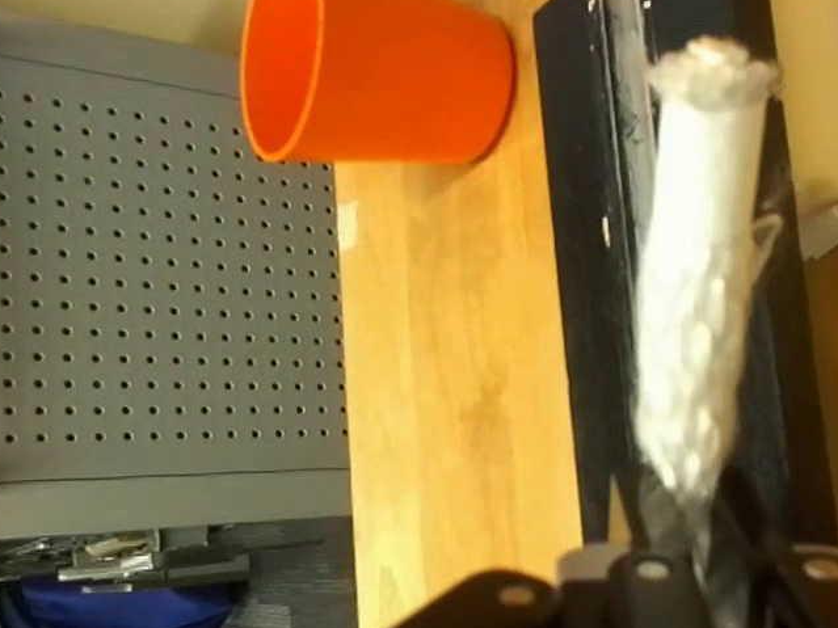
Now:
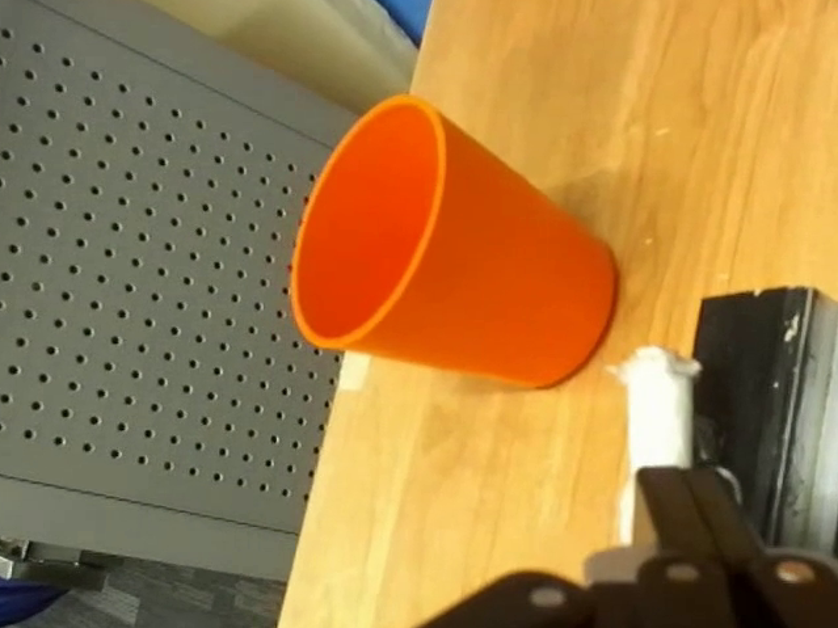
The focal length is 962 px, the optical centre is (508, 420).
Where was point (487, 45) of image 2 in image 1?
out of view
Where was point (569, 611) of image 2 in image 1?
on the gripper
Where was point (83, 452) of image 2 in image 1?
[177, 440]
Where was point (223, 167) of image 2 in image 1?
[220, 156]
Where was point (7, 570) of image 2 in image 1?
[149, 566]
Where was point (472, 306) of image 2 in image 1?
[383, 79]
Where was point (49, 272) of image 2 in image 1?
[100, 291]
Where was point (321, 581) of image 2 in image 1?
[371, 407]
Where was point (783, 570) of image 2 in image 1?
on the gripper
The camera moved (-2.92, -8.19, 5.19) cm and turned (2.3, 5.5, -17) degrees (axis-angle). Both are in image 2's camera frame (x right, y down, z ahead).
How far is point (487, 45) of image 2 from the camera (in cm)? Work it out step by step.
In image 1: out of view, so can't triangulate
Depth by eye ~ 41.6 cm
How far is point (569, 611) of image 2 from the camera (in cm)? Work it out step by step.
In image 1: it moves with the camera, so can't triangulate
Depth by eye ~ 11.6 cm
